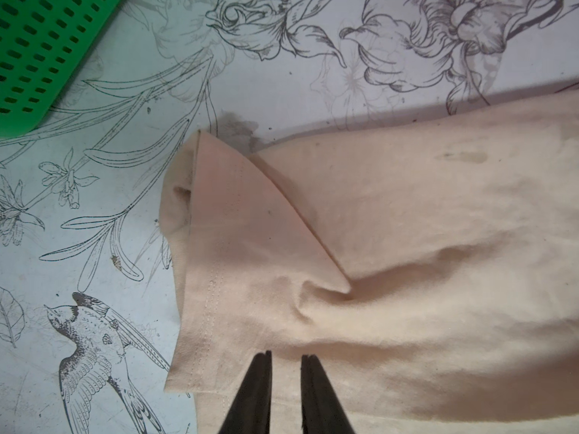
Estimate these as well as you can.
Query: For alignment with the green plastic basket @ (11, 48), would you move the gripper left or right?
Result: Left.
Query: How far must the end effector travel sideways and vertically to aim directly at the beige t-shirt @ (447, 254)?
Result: 0.084 m to the right, 0.014 m up.
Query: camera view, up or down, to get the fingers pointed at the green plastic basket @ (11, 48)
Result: Up.
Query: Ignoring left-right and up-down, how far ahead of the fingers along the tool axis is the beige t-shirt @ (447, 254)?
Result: 0.051 m.
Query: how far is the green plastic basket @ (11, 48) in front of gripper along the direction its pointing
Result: 0.091 m.
